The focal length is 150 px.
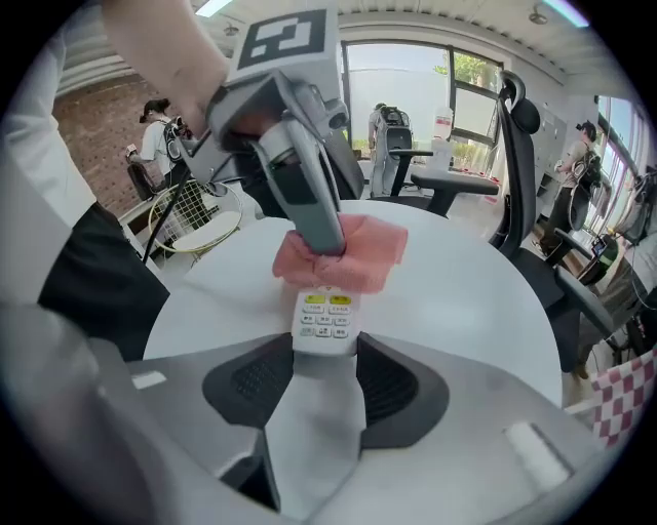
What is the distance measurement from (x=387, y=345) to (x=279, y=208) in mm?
142

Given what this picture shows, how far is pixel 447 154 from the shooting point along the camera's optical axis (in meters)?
1.595

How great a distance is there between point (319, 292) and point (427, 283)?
11.8cm

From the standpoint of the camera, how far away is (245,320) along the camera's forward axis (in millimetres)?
140

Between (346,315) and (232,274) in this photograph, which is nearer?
(346,315)

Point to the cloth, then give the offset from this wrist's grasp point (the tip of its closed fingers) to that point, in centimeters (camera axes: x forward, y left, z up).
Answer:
(364, 251), offset (0.9, -3.6, 5.9)

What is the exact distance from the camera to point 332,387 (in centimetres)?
9.4

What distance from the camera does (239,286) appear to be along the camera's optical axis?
0.568 ft

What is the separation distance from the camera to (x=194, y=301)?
0.160 metres

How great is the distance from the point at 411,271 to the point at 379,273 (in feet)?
0.270

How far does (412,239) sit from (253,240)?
24.6 centimetres

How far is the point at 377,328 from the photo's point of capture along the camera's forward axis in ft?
0.406

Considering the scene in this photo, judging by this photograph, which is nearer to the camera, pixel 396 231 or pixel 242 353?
pixel 242 353

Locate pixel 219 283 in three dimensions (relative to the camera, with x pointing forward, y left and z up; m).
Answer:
(0.179, 0.141, -0.032)

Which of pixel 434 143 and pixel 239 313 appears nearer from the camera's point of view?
pixel 239 313

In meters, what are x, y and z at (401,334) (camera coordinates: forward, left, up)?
(0.116, -0.064, -0.065)

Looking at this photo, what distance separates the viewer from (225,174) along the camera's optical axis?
0.331ft

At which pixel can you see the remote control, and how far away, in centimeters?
[325,317], 11.0 centimeters

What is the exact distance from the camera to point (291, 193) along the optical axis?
0.092 meters
